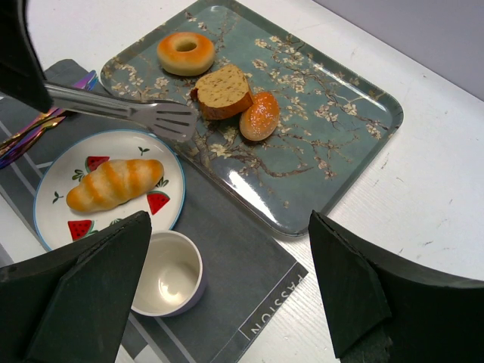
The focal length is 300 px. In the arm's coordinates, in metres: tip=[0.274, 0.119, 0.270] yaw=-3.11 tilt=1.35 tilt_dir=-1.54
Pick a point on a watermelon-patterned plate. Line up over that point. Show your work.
Watermelon-patterned plate: pixel (61, 226)
Going straight down, the gripper lands at: (232, 288)
Error right in the image ≈ -0.234 m
Error up in the image ≈ 0.076 m
Image right, in the arm's axes = (cos(yaw), sin(yaw)) = (cos(-3.11), sin(-3.11)) = (-1.000, -0.032)
Image up, in the arm's axes = (-sin(yaw), cos(yaw)) = (0.032, -1.000)
Move = error right * image right + error up * image up = -0.234 * (-1.000, -0.032) + 0.076 * (0.032, -1.000) = (0.236, -0.069) m
Goal = tip + move = (0.274, 0.119) + (0.236, -0.069) = (0.510, 0.050) m
Distance to move = sqrt(0.236^2 + (-0.069)^2) = 0.246 m
Lined up before the move (within 0.02 m)? 0.246 >= 0.02, so no
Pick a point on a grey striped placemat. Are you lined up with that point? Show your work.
Grey striped placemat: pixel (252, 275)
Going straight down, the gripper lands at: (232, 288)
Error right in the image ≈ 0.026 m
Error up in the image ≈ 0.016 m
Image right, in the arm's axes = (cos(yaw), sin(yaw)) = (cos(-3.11), sin(-3.11)) = (-1.000, -0.032)
Image up, in the arm's axes = (-sin(yaw), cos(yaw)) = (0.032, -1.000)
Move = error right * image right + error up * image up = 0.026 * (-1.000, -0.032) + 0.016 * (0.032, -1.000) = (-0.025, -0.017) m
Goal = tip + move = (0.274, 0.119) + (-0.025, -0.017) = (0.249, 0.102) m
Distance to move = sqrt((-0.025)^2 + (-0.017)^2) = 0.030 m
Lined up (within 0.02 m)? 0.030 >= 0.02, so no
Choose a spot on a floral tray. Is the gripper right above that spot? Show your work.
Floral tray: pixel (338, 119)
Going straight down, the gripper lands at: (232, 288)
Error right in the image ≈ 0.166 m
Error up in the image ≈ 0.264 m
Image right, in the arm's axes = (cos(yaw), sin(yaw)) = (cos(-3.11), sin(-3.11)) = (-1.000, -0.032)
Image up, in the arm's axes = (-sin(yaw), cos(yaw)) = (0.032, -1.000)
Move = error right * image right + error up * image up = 0.166 * (-1.000, -0.032) + 0.264 * (0.032, -1.000) = (-0.158, -0.269) m
Goal = tip + move = (0.274, 0.119) + (-0.158, -0.269) = (0.116, -0.150) m
Distance to move = sqrt((-0.158)^2 + (-0.269)^2) = 0.312 m
Lined up (within 0.02 m)? 0.312 >= 0.02, so no
